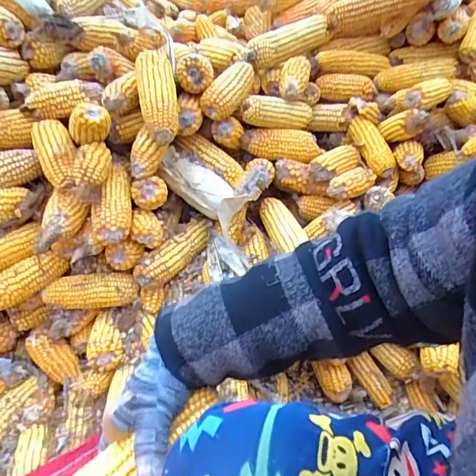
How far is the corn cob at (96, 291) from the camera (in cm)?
66.9
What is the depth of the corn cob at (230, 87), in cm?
72.4
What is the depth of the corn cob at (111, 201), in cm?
62.7
